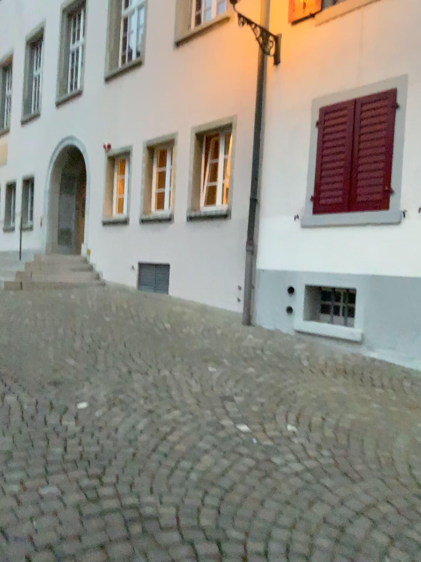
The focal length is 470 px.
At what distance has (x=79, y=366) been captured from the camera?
15.2 feet

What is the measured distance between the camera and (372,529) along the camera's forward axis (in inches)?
89.3

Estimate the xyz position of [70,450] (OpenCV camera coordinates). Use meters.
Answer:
(-0.85, 1.06, 2.83)

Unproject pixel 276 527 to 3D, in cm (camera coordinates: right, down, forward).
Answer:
(32, 120, 222)

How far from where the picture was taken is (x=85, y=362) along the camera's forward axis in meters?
4.81

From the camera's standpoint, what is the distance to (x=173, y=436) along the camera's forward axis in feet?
10.3

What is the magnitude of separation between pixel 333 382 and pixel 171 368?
1640mm

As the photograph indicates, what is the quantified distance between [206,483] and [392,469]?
120cm

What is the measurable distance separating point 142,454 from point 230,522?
81cm

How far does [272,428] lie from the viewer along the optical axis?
3434 millimetres

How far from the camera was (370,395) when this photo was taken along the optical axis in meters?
4.31

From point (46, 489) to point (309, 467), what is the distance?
5.00 ft

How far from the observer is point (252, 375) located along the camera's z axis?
472 centimetres

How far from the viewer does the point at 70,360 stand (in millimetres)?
4848

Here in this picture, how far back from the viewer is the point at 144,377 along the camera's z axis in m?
4.43

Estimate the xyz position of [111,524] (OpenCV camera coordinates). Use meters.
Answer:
(-0.45, 1.14, 2.12)
